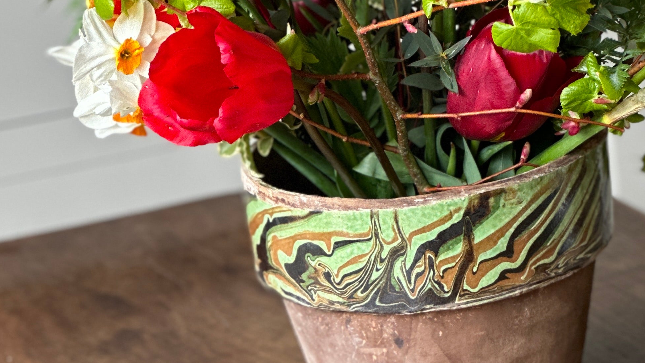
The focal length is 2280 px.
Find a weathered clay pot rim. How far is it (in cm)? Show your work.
Location: (402, 200)
Endpoints: (244, 189), (602, 144)
Size in the image = √((602 − 244)² + (189 − 144)²) = 361 px
True size ≈ 18.2 cm
Depth = focal length × true size ÷ size in the image = 2280 × 18.2 ÷ 361 = 114.9 cm
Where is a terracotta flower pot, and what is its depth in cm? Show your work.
Location: (440, 310)
Endpoints: (293, 323), (588, 296)
Size in the image = √((588 − 293)² + (323 − 296)²) = 296 px
True size ≈ 15.2 cm
Depth = focal length × true size ÷ size in the image = 2280 × 15.2 ÷ 296 = 117.1 cm
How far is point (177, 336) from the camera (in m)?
1.462
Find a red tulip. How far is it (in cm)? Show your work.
Location: (215, 83)
Endpoints: (138, 98), (290, 67)
Size in the image = √((290 − 138)² + (98 − 67)²) = 155 px
True size ≈ 7.1 cm
Depth = focal length × true size ÷ size in the image = 2280 × 7.1 ÷ 155 = 104.4 cm
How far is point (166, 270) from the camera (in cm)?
158.7
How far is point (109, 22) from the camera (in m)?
1.084
